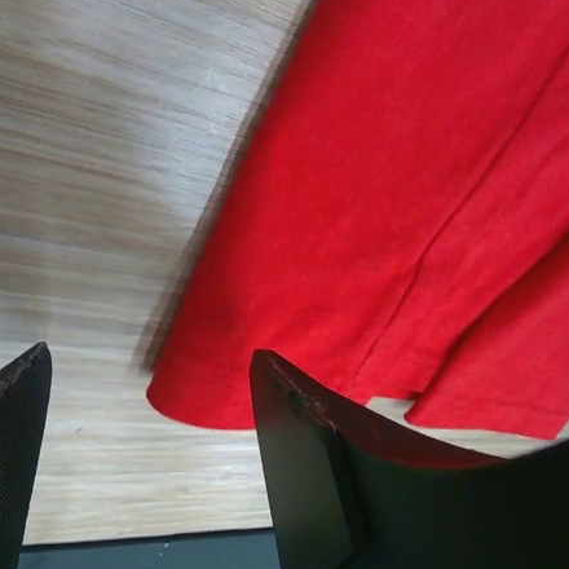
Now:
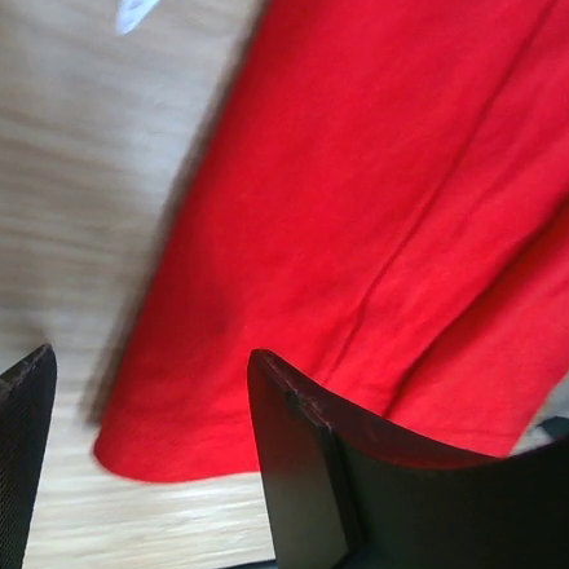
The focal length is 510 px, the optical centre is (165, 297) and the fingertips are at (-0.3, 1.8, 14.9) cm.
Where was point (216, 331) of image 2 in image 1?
[274, 280]
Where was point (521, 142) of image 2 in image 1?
out of view
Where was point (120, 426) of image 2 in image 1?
[175, 371]
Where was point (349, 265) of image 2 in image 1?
[409, 219]
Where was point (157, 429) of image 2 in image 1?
[213, 374]
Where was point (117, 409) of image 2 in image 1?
[171, 354]
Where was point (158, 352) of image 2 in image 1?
[216, 297]
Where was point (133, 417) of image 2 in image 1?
[189, 361]
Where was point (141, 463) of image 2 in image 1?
[196, 408]
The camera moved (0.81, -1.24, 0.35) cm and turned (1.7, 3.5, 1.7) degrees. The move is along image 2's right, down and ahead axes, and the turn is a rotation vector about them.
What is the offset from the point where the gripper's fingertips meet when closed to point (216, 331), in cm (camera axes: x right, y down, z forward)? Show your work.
In image 1: (274, 280)
Lens distortion: small
Corrected for the turn = (274, 280) rotated by (-1.7, -3.5, -1.7) degrees = (241, 293)
Shift in y = 293 - 331 = -38 px
Pixels from centre = 293 - 297 = -4 px
Depth = (focal length · move down - pixels from centre · move ahead) / shift = (510 · (-1.24) - (-4) · 0.35) / (-38) = (-632.4 - (-1.4)) / (-38) = -631 / (-38) = 16.6 cm
Right of the camera = (x - centre x) · depth / focal length = (216 - 165) · 16.6 / 510 = 1.7 cm
Down from the camera = (y - centre y) · depth / focal length = (331 - 297) · 16.6 / 510 = 1.1 cm
From the fingertips = (right, down, depth) - fingertips = (1.7, 1.1, 16.6) - (-0.3, 1.8, 14.9) = (2.0, -0.7, 1.7) cm
Between the fingers? no
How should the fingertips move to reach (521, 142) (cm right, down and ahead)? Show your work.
In image 1: out of view, so can't triangulate
Depth by eye ≈ 17.1 cm
Right of the camera ≈ 12.1 cm
Down from the camera ≈ -5.3 cm
From the fingertips = (right, down, depth) - fingertips = (12.1, -5.3, 17.1) - (-0.3, 1.8, 14.9) = (12.4, -7.1, 2.2) cm
Between the fingers? no
